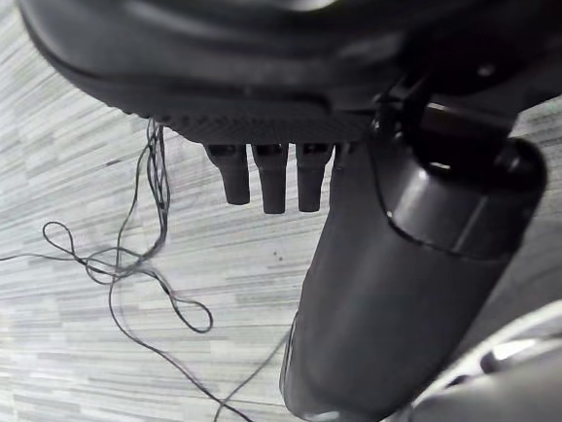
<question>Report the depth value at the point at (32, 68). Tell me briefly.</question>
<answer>101.9 cm from the camera.</answer>
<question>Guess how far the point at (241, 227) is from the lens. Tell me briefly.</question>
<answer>68.8 cm or so.</answer>
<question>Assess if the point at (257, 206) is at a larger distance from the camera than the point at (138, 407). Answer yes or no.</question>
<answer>no</answer>
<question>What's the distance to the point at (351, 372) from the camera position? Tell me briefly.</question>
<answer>Depth: 9.7 cm.</answer>
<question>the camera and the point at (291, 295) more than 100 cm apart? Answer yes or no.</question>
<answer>no</answer>
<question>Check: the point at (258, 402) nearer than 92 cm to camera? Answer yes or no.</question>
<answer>yes</answer>
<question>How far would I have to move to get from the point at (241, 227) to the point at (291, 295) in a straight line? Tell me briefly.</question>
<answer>Around 19.3 cm.</answer>
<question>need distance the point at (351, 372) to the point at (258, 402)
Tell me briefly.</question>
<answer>72.7 cm</answer>
